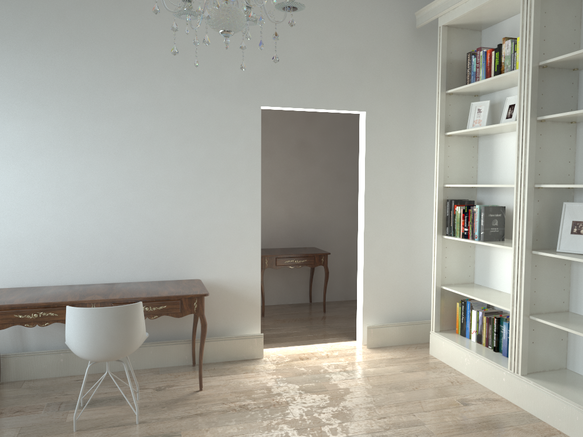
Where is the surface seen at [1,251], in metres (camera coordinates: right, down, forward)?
(-2.03, 0.23, 3.53)

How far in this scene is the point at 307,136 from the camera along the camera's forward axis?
581 cm

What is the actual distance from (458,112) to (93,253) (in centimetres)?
303

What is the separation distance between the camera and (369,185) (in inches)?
169

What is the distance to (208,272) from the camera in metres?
3.96

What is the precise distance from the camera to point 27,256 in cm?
359

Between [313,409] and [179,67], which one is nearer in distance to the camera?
[313,409]

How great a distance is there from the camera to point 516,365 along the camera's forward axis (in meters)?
3.19

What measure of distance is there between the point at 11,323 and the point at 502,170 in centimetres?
353

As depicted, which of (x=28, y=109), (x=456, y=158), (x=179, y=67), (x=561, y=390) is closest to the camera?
(x=561, y=390)

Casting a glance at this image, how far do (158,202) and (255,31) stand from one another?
1.54 metres

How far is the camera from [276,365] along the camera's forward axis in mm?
3877

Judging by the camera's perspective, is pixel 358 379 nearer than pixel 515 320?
No

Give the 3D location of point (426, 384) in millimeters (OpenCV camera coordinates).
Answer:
(935, 1157, 3507)

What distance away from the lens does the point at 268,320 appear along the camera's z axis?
515 cm

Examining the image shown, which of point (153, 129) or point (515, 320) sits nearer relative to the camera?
point (515, 320)

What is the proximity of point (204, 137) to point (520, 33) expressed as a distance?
2283 mm

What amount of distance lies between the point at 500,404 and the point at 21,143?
3645 mm

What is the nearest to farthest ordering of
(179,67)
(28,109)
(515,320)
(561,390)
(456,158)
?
(561,390) → (515,320) → (28,109) → (179,67) → (456,158)

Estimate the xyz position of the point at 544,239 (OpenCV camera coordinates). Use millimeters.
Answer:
(1589, 130, 3171)

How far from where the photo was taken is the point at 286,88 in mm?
4040

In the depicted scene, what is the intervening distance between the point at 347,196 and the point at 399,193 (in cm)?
163

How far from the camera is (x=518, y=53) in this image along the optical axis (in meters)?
3.39
